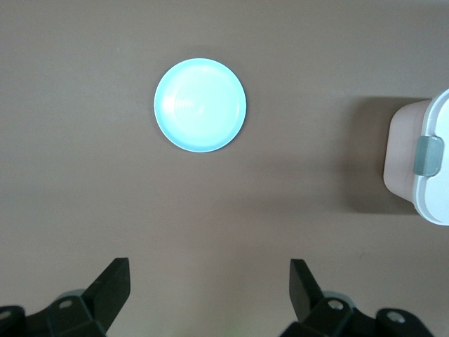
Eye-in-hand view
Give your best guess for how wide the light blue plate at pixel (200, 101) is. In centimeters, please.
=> around 18.4 centimeters
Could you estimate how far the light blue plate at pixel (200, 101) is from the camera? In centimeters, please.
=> around 55.8 centimeters
